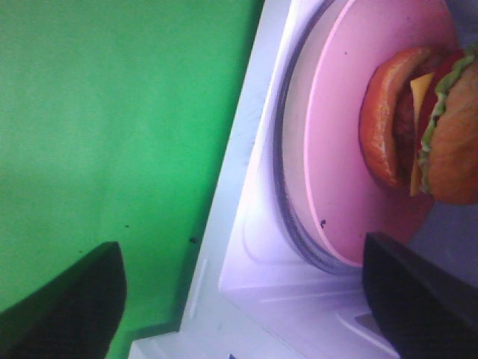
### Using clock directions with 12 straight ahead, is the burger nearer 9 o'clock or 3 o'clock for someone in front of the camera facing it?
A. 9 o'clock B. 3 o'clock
A

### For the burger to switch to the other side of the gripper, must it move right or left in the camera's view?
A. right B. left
B

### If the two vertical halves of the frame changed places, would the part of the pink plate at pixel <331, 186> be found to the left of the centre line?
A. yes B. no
A

